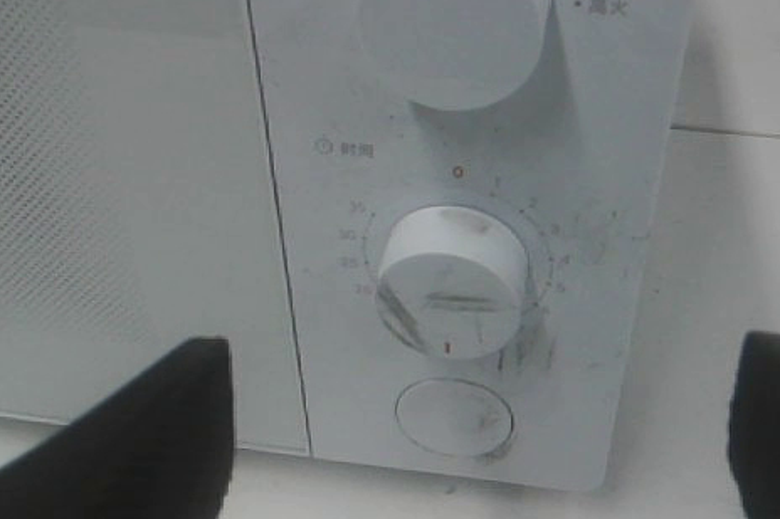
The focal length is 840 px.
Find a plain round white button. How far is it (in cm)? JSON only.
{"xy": [454, 417], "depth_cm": 24.9}
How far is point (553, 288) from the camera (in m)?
0.215
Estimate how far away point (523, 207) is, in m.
0.201
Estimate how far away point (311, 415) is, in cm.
25.7
